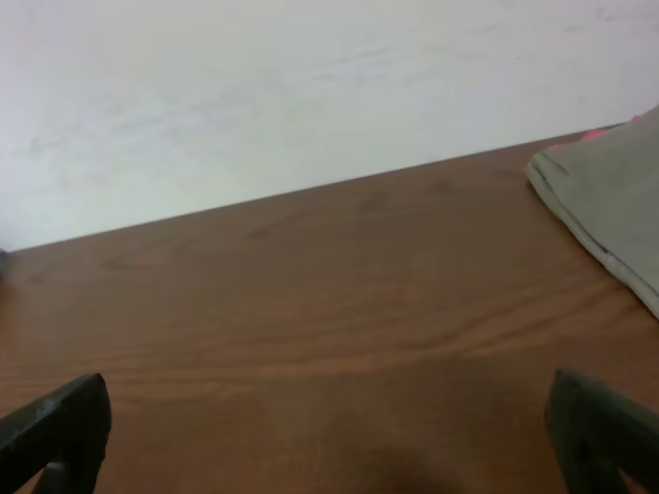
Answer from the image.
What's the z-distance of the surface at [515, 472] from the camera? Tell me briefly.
0.236 m, roughly.
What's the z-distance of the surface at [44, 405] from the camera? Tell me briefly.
0.078 m, roughly.
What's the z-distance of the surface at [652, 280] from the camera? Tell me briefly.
0.323 m, roughly.
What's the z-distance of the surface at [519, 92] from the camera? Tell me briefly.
0.534 m, roughly.
